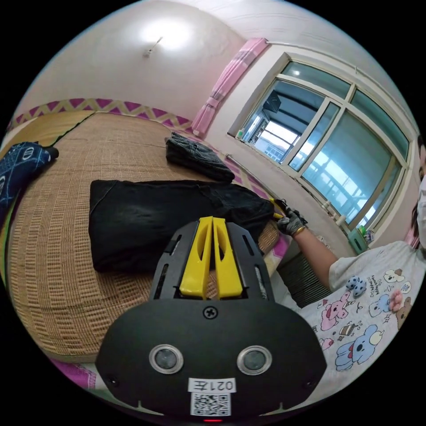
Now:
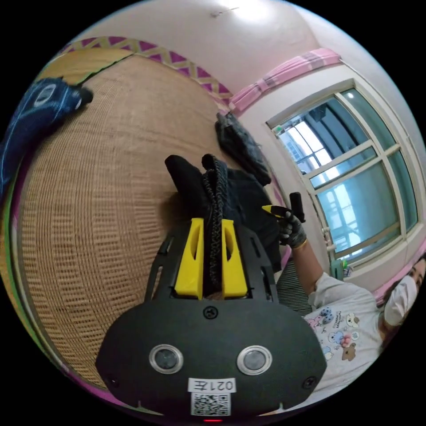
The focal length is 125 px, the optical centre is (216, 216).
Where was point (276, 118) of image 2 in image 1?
[235, 125]
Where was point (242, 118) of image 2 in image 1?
[207, 138]
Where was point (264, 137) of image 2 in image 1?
[231, 147]
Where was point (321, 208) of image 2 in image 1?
[312, 186]
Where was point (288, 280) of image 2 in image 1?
[309, 275]
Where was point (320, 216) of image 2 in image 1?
[315, 194]
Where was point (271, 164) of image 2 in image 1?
[245, 167]
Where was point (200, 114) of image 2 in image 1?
[150, 144]
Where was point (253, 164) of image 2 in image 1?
[203, 164]
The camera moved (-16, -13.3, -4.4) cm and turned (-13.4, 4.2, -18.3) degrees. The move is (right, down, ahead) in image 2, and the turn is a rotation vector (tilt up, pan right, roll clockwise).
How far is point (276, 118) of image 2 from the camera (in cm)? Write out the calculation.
Match in image 1: (235, 125)
Lens distortion: too large to triangulate
Depth by eye: about 112.2 cm
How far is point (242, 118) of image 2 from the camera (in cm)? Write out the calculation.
Match in image 1: (207, 138)
Lens distortion: too large to triangulate
Depth by eye: about 136.8 cm
